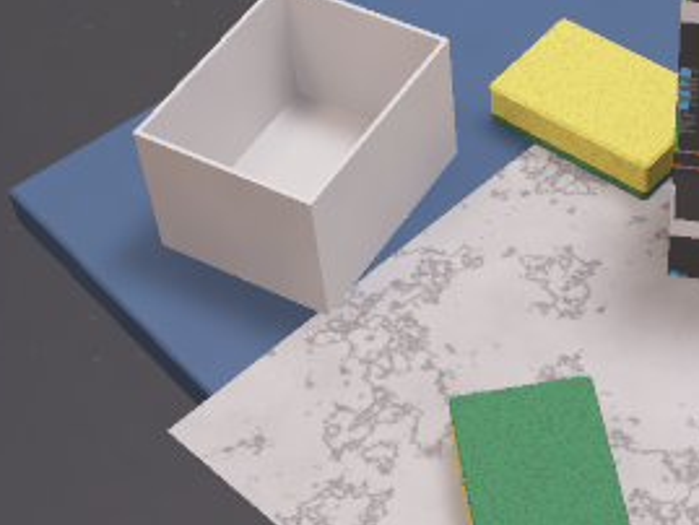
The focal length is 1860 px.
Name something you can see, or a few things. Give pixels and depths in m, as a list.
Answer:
- bin (292, 136): 1.102 m
- sponge (593, 107): 1.057 m

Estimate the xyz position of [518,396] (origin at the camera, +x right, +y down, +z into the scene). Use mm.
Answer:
(84, 67, 928)

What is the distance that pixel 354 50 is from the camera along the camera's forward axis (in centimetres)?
106.7

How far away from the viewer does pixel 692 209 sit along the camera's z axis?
964 millimetres

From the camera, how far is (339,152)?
3.575ft

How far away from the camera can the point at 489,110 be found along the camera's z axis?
1.106 m

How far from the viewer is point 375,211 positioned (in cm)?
101.7

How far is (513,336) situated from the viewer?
0.992m

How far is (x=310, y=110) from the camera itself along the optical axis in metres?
1.115

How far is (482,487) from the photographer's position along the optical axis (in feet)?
2.934
